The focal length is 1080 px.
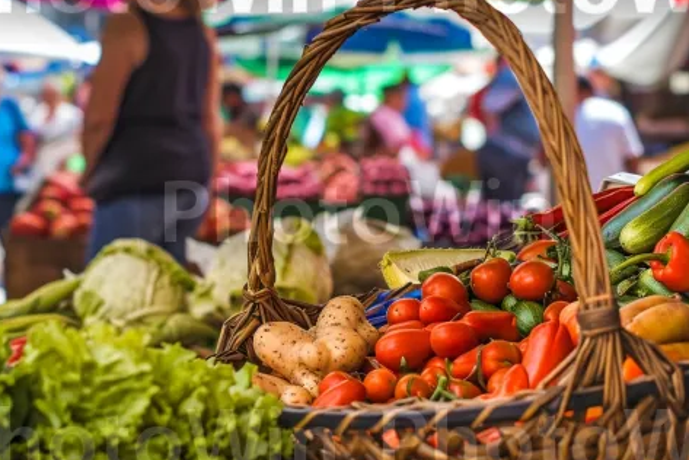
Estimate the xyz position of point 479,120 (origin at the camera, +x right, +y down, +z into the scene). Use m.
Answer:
(1.27, -1.03, 10.03)

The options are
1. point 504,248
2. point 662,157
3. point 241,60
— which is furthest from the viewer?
point 241,60

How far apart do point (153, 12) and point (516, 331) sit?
3.10 m

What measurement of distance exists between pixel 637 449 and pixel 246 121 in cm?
1040

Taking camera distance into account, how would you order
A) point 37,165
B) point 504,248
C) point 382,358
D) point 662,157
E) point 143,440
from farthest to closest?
point 37,165 → point 662,157 → point 504,248 → point 382,358 → point 143,440

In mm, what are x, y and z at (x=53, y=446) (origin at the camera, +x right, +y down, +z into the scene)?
(-412, 306, 1534)

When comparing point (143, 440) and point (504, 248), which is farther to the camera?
point (504, 248)

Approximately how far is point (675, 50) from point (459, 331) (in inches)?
423

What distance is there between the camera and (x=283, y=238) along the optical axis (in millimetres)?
4306

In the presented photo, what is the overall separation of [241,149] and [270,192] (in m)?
9.37

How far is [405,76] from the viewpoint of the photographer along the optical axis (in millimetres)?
11512

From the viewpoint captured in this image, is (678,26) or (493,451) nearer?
(493,451)

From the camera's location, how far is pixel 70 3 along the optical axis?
713 centimetres

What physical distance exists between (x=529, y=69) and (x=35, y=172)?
998 cm

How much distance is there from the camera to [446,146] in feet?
51.4

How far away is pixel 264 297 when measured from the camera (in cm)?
227

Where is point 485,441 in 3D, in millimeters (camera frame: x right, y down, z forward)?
(212, 318, 1617)

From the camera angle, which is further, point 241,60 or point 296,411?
point 241,60

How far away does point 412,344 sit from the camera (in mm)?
2098

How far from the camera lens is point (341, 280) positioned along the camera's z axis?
14.9 feet

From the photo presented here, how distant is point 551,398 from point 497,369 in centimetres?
35

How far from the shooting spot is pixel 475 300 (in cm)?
241

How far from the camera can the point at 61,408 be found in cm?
154
